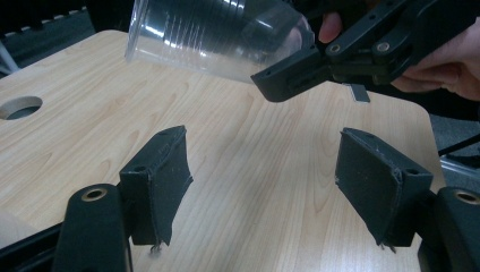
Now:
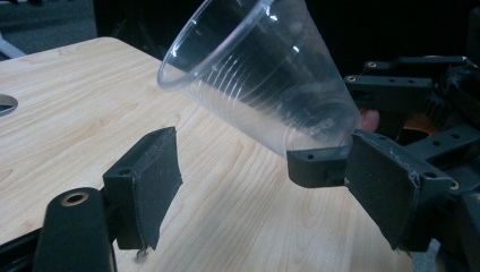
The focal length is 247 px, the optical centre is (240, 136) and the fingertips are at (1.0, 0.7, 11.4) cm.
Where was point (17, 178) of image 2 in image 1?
[57, 158]
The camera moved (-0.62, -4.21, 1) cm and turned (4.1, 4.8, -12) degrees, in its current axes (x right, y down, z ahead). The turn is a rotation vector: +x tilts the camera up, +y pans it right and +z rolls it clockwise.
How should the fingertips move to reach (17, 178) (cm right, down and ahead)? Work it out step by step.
Same point in image 1: (57, 158)
Lens distortion: small
Corrected for the turn = (57, 158) rotated by (-4.1, -4.8, 12) degrees = (20, 134)
Disparity in y = 134 - 178 = -44 px
Pixels from centre = 134 - 136 = -2 px
Depth = (focal length * move down - pixels from centre * move ahead) / disparity = (247 * (-4.21) - (-2) * 1) / (-44) = (-1039.87 - (-2)) / (-44) = -1037.87 / (-44) = 23.6 cm
Right of the camera: about -21.5 cm
Down from the camera: about 4.1 cm
From the fingertips = (right, down, depth) - fingertips = (-21.5, 4.1, 23.6) - (1.0, 0.7, 11.4) = (-22.5, 3.4, 12.2) cm
Between the fingers? no
